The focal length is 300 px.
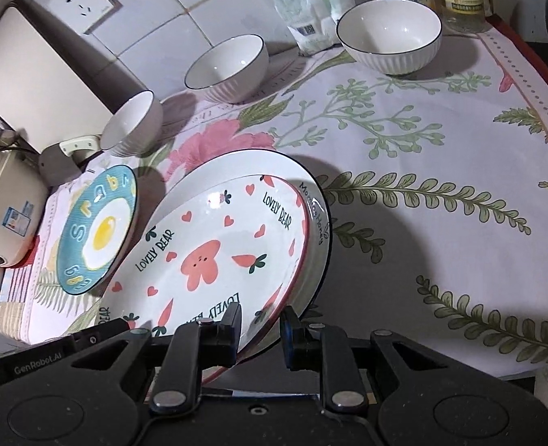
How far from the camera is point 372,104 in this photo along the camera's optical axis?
0.975 feet

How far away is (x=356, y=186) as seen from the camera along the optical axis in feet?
0.856

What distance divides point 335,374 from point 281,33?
18.32 inches

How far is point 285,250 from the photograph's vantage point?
0.176 m

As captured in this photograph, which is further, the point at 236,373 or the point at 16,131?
the point at 16,131

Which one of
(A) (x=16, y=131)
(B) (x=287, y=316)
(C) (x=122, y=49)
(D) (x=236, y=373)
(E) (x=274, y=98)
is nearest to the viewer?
(B) (x=287, y=316)

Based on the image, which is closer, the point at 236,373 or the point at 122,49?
the point at 236,373

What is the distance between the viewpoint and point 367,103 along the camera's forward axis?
0.300m

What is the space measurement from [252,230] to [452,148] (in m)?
0.196

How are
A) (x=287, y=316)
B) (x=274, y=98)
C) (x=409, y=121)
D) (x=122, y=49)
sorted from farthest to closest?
(x=122, y=49)
(x=274, y=98)
(x=409, y=121)
(x=287, y=316)

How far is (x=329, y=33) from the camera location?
0.340 metres

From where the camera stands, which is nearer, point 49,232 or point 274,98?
point 274,98

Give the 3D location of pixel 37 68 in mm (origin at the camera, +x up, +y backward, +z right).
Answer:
(284, -356, -406)

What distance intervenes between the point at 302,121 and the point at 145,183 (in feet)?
0.777

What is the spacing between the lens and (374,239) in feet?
0.764

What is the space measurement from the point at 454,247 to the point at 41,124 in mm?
704

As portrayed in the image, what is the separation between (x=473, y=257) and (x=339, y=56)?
0.302 m

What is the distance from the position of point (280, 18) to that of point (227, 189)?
31.3cm

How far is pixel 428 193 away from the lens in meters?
0.230

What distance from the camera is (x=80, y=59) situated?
15.45 inches

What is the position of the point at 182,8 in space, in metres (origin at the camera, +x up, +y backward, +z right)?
(0.321, -0.351, -0.129)

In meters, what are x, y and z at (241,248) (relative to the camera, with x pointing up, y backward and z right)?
(-0.017, -0.205, -0.022)

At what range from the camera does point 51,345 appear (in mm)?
129
